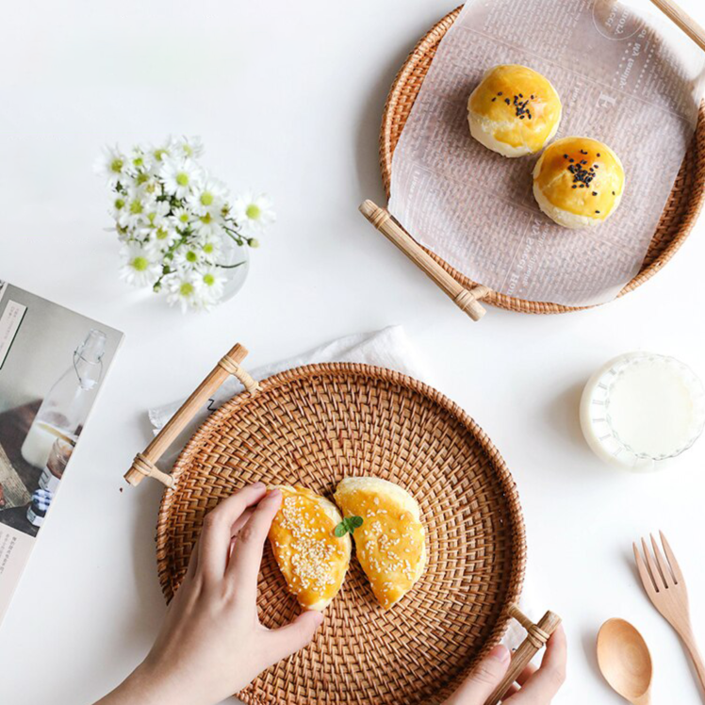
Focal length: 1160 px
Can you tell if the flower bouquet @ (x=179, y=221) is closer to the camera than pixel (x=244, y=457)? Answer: Yes.
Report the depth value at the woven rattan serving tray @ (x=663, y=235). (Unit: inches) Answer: 30.0 inches.
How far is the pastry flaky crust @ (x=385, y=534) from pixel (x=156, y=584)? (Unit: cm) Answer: 16.2 centimeters.
